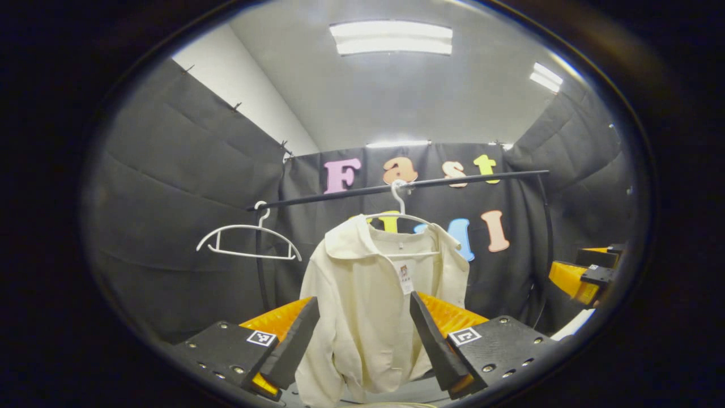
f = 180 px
How far into the scene is pixel (378,86), counting from the camera? Answer in centimeters.
Answer: around 211.9 centimetres
Is pixel (246,139) nearer the camera than the shirt at pixel (382,302), or is it the reverse?
Answer: the shirt at pixel (382,302)
Depth of pixel (489,240) minus depth of pixel (513,173)? Answer in centimeters.
Answer: around 44.1 centimetres
Camera distance of pixel (216,178)? Answer in centimeters.
Answer: around 75.6 centimetres
Now determine: pixel (323,97) or pixel (262,194), which is farther from the camera?
Answer: pixel (323,97)
So how far is the shirt at pixel (382,302) from pixel (246,139)? Answer in centimeters.
Answer: around 140.0 centimetres
